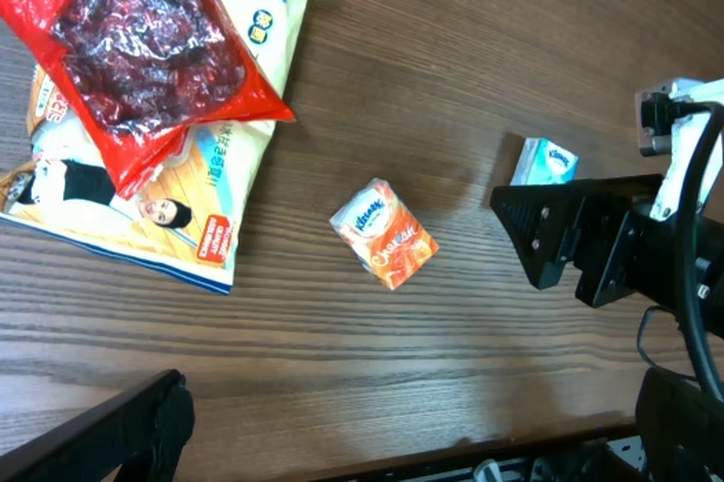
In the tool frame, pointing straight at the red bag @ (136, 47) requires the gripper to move up.
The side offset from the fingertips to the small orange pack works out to 0.026 meters left.
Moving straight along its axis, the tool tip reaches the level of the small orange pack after 0.229 meters.
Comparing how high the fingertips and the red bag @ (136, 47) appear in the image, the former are lower.
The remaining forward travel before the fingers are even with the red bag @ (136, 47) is 0.171 meters.
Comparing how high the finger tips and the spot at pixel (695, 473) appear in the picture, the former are higher.
